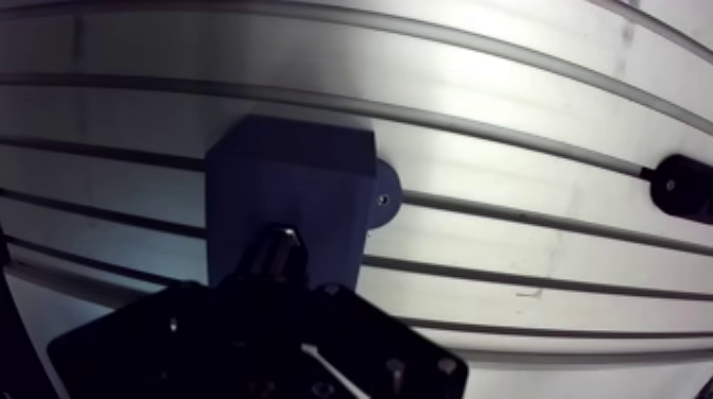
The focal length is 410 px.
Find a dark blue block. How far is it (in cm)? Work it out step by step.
Position in the image: (291, 168)
Endpoints: (206, 200), (372, 202)
Apparent size = √((372 - 206)² + (202 - 200)²) = 166 px
Physical size ≈ 7.4 cm
Distance from the camera = focal length × physical size / apparent size = 410 × 7.4 / 166 = 18.3 cm
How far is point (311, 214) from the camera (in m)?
0.177
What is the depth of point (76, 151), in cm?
24.1
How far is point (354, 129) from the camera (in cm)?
22.5
